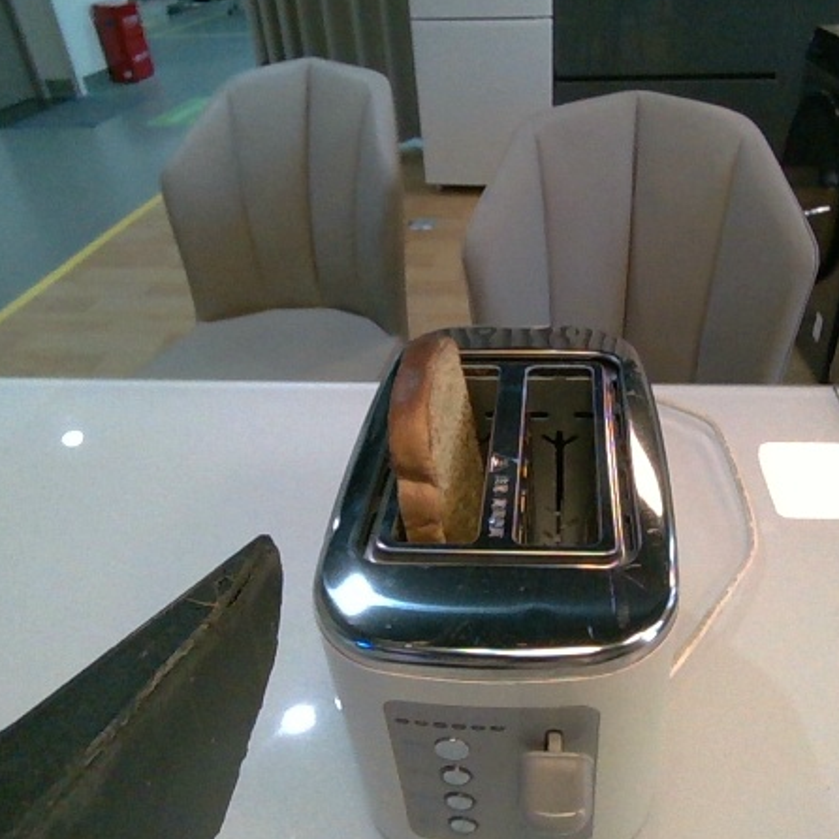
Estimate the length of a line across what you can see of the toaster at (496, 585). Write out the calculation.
True span ≈ 14.4 cm
Edges: (315, 585), (676, 585)
Span in pixels = 676 − 315 = 361 px
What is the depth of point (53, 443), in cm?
70.3
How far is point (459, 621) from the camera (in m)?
0.280
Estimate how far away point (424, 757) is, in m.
0.299
